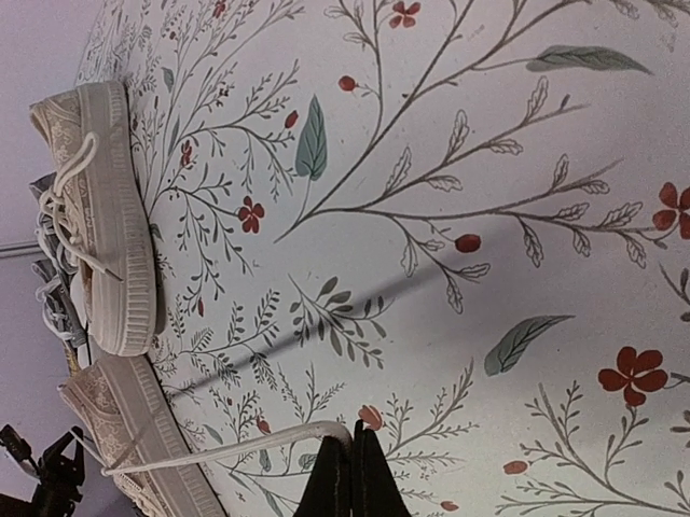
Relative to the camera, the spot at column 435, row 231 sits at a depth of 11.2 cm.
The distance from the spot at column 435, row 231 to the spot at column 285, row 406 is 11.8 cm.
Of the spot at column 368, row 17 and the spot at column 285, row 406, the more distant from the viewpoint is the spot at column 285, row 406.
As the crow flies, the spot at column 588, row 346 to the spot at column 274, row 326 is 13.0 cm.
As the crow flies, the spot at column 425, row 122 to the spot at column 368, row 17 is 4.8 cm.
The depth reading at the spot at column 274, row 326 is 16.7 cm.
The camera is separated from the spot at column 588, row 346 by 8.6 cm.
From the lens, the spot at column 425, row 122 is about 10.9 cm away.
